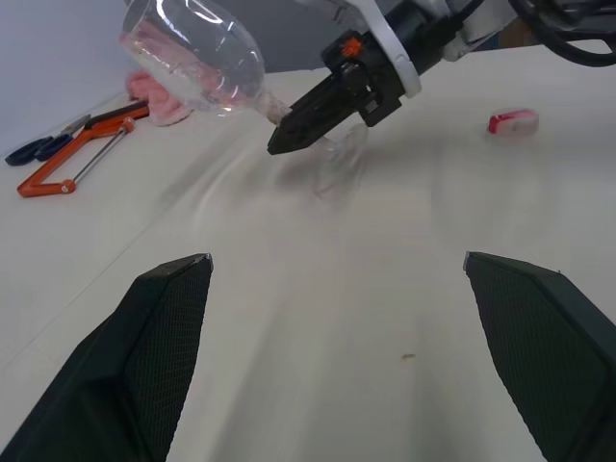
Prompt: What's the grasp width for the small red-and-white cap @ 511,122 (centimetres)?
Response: 2.3 cm

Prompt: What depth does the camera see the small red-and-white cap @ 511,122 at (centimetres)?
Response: 32.6 cm

